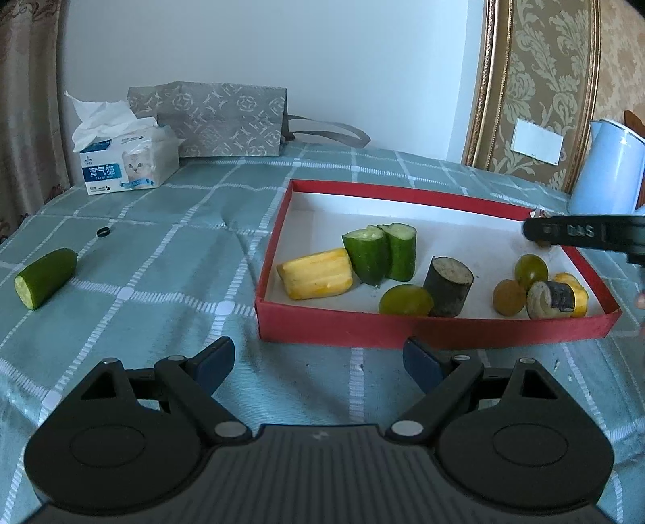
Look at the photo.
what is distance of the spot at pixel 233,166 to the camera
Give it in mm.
about 435 mm

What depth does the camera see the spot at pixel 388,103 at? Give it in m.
about 0.662 m

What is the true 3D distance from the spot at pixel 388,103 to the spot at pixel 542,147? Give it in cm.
about 43.2 cm

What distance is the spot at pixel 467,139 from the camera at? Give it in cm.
about 61.5 cm

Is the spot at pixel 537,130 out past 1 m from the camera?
no

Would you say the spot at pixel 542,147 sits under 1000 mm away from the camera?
yes

